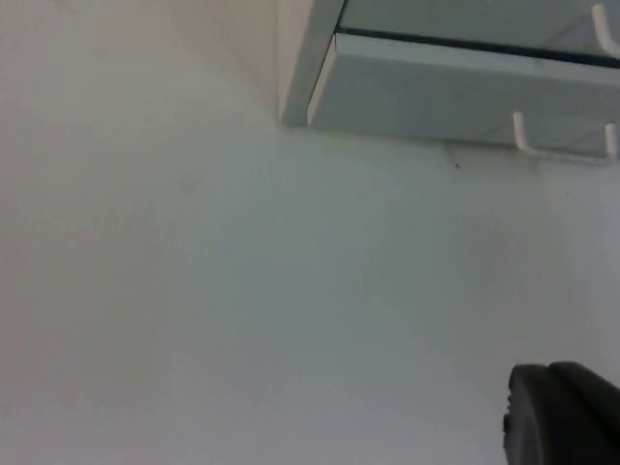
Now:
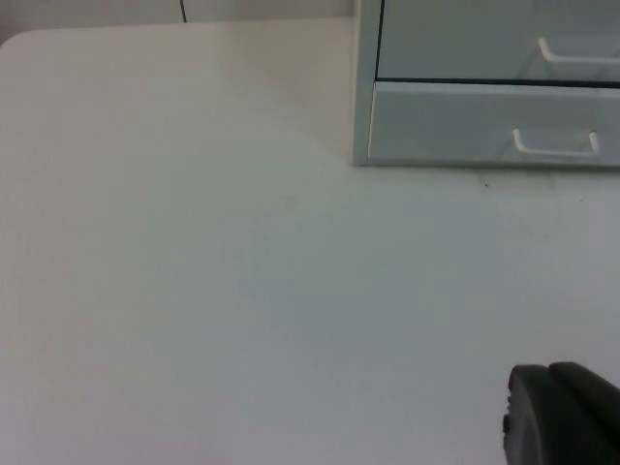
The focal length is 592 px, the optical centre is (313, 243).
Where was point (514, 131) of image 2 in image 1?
[515, 115]
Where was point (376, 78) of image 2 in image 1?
[338, 28]
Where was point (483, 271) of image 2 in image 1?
[448, 313]
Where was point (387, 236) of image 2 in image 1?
[328, 253]
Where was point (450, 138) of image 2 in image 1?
[427, 110]
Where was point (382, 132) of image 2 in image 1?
[333, 94]
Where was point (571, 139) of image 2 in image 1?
[579, 127]
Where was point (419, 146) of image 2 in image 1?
[382, 115]
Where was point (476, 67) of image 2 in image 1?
[490, 32]
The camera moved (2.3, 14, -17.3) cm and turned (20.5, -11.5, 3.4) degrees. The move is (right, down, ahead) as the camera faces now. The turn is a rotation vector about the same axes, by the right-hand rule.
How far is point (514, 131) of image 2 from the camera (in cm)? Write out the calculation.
In image 1: (515, 115)
Lens distortion: small
Corrected for the turn = (515, 115) rotated by (-20.5, 11.5, -3.4) degrees = (653, 312)
Disparity in y = 312 - 131 = 181 px
Pixels from centre = 312 - 243 = 69 px
Depth = (focal length * move down - pixels from centre * move ahead) / disparity = (592 * 14 - 69 * (-17.3)) / 181 = (8288 - (-1193.7)) / 181 = 9481.7 / 181 = 52.4 cm
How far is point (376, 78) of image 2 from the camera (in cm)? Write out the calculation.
In image 1: (338, 28)
Lens distortion: small
Corrected for the turn = (338, 28) rotated by (-20.5, 11.5, -3.4) degrees = (449, 242)
Disparity in y = 242 - 78 = 164 px
Pixels from centre = 242 - 243 = -1 px
Depth = (focal length * move down - pixels from centre * move ahead) / disparity = (592 * 14 - (-1) * (-17.3)) / 164 = (8288 - 17.3) / 164 = 8270.7 / 164 = 50.4 cm
